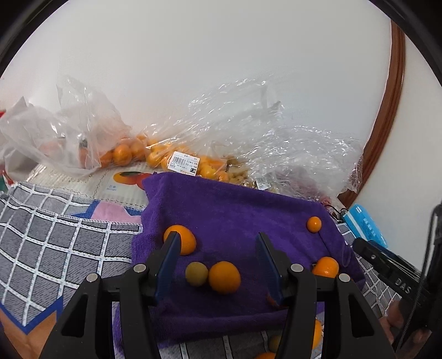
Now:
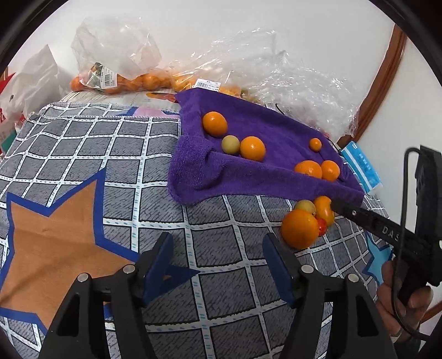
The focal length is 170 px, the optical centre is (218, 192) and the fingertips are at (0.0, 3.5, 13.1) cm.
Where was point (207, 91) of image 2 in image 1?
[179, 177]
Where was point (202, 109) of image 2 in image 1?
[169, 212]
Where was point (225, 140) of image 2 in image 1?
[189, 269]
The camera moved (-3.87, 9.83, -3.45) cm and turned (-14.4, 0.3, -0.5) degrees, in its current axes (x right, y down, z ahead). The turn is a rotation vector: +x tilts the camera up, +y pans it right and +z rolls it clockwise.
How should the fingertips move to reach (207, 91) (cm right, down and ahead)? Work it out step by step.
Same point in image 1: (179, 177)
Lens distortion: too large to triangulate
Depth ≈ 26.6 cm
Right of the camera ≈ -1.9 cm
Down from the camera ≈ -18.0 cm
Offset = (right, down, depth) − fingertips = (-1.9, -18.0, 26.6) − (0.0, 3.5, 13.1) = (-1.9, -21.5, 13.5) cm
Between the fingers? no
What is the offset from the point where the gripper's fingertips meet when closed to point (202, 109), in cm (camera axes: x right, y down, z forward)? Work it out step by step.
Same point in image 1: (169, 212)
Lens distortion: too large to triangulate
Depth ≈ 23.7 cm
Right of the camera ≈ -2.3 cm
Down from the camera ≈ -12.6 cm
Offset = (right, down, depth) − fingertips = (-2.3, -12.6, 23.7) − (0.0, 3.5, 13.1) = (-2.3, -16.1, 10.6) cm
Between the fingers? no
